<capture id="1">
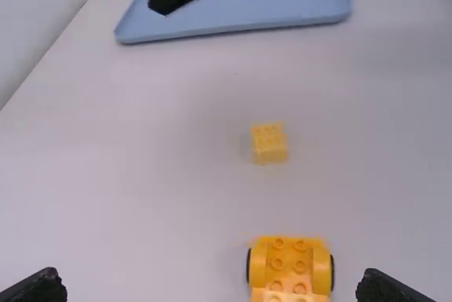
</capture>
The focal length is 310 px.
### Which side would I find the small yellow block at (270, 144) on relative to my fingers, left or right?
Right

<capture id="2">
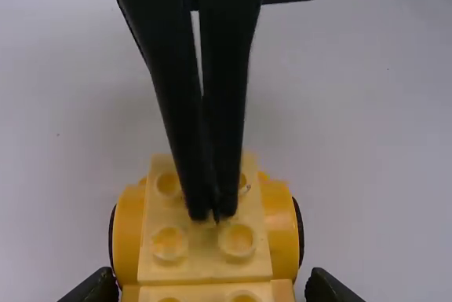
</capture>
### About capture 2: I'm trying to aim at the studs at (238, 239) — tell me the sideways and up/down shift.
Right by 0.7 cm, up by 2.3 cm

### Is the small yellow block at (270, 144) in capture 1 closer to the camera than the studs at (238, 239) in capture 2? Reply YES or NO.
NO

